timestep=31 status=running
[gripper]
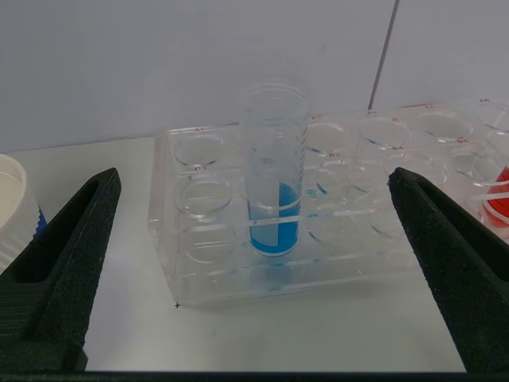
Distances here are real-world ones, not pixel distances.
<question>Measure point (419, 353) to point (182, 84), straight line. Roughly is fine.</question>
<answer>It comes to 27 cm.</answer>
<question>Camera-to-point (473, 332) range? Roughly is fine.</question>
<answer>The depth is 8 cm.</answer>
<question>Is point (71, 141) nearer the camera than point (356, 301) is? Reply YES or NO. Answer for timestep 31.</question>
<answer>NO</answer>
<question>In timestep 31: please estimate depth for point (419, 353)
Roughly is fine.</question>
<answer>Maybe 21 cm.</answer>
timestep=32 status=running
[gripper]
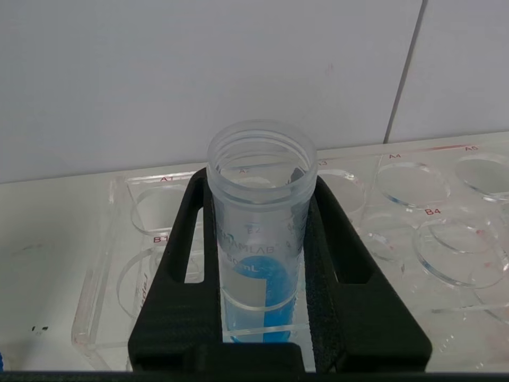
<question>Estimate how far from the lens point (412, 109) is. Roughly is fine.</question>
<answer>The depth is 29 cm.</answer>
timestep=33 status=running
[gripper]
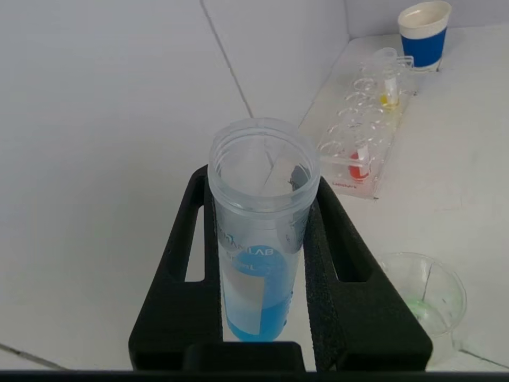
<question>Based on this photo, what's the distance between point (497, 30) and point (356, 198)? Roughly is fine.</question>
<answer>Estimated: 46 cm.</answer>
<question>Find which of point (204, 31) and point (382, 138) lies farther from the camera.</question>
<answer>Point (382, 138) is the farther one.</answer>
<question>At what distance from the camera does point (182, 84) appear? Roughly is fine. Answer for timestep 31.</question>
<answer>Somewhere near 30 cm.</answer>
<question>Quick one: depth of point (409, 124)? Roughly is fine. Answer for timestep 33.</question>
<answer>59 cm or so.</answer>
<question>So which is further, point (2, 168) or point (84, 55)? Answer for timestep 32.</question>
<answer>I'd go with point (2, 168).</answer>
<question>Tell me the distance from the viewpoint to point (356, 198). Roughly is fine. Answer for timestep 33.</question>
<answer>Maybe 53 cm.</answer>
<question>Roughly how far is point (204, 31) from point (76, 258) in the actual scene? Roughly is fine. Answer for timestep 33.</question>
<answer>~31 cm</answer>
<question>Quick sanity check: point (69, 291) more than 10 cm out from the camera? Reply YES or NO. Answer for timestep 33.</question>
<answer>YES</answer>
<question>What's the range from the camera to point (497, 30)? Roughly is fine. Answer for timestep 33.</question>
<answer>It's about 68 cm away.</answer>
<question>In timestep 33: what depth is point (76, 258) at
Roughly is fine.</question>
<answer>34 cm from the camera.</answer>
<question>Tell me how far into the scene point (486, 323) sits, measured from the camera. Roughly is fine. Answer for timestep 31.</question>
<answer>About 8 cm.</answer>
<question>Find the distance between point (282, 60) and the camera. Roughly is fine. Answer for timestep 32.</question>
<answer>Depth: 24 cm.</answer>
